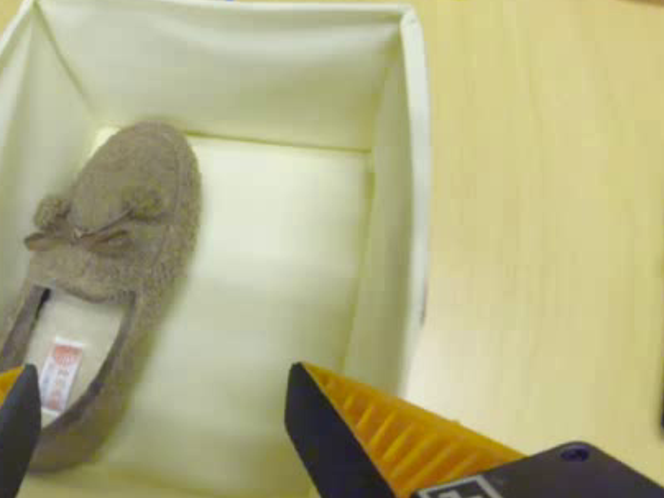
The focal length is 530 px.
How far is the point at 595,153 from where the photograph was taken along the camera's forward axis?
1.278 feet

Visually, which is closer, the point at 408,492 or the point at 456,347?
the point at 408,492

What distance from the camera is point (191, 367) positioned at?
0.978 ft

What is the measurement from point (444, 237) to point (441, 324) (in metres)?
0.066

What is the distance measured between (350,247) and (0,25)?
383 mm

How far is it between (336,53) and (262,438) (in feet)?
0.797

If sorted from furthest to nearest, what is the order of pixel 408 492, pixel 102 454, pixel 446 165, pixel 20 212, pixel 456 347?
pixel 446 165, pixel 456 347, pixel 102 454, pixel 20 212, pixel 408 492

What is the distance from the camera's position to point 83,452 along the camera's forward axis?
0.874 feet

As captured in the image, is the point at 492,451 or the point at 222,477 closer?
the point at 492,451

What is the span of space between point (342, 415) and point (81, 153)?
0.855 feet

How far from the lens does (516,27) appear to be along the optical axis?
429mm

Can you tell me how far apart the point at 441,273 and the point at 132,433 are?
219 millimetres

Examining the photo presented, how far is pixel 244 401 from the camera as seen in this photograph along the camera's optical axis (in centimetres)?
29.7

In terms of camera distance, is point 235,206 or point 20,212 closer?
point 20,212

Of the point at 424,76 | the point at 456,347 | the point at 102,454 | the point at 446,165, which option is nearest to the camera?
the point at 424,76

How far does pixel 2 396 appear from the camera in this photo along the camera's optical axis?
0.383 feet

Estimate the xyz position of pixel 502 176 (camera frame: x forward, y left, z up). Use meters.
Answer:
(0.373, -0.127, 0.053)

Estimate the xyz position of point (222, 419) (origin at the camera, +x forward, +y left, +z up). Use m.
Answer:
(0.292, 0.056, -0.117)

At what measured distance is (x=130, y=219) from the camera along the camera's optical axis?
254mm

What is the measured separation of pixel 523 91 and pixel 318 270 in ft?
0.801

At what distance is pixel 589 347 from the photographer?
1.106 feet

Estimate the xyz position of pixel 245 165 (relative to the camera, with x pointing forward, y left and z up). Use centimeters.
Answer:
(33.6, 5.6, 6.2)

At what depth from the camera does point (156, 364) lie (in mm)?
296
